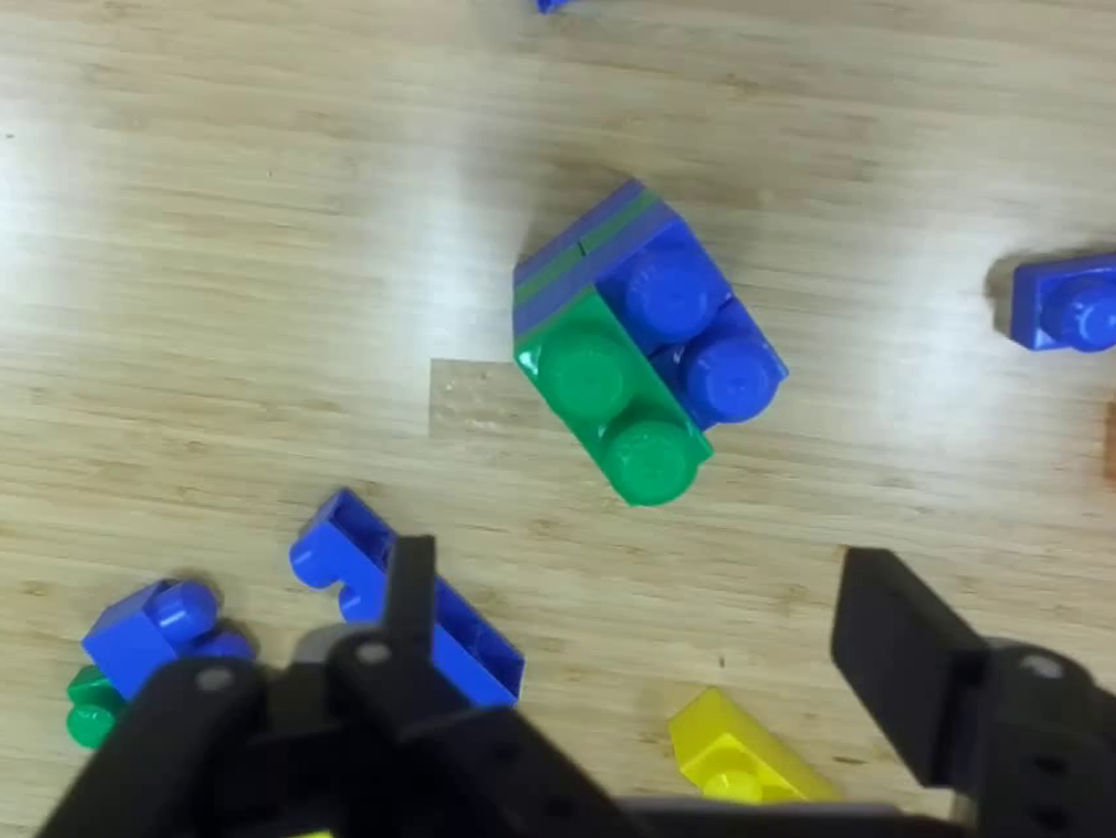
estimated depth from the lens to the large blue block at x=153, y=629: 44.9 centimetres.
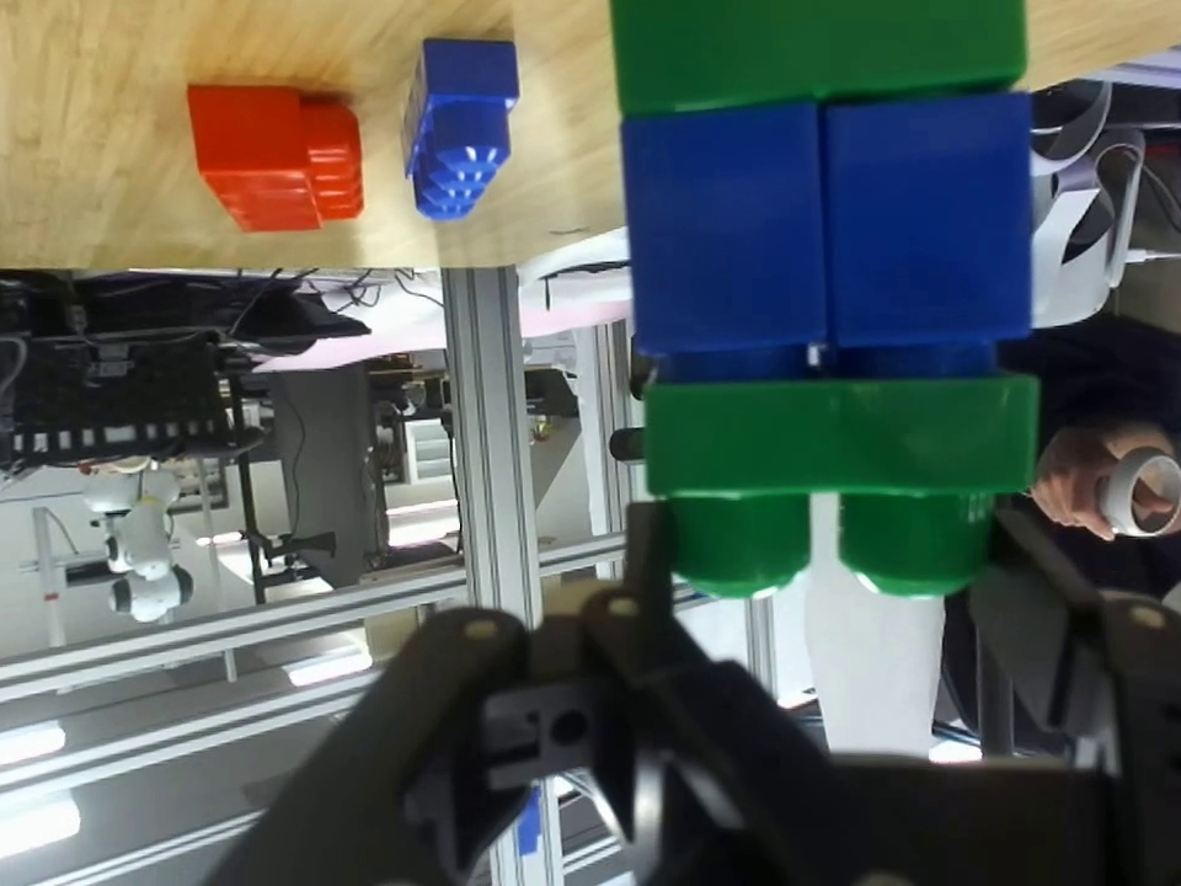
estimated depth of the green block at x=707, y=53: 13.9 centimetres.
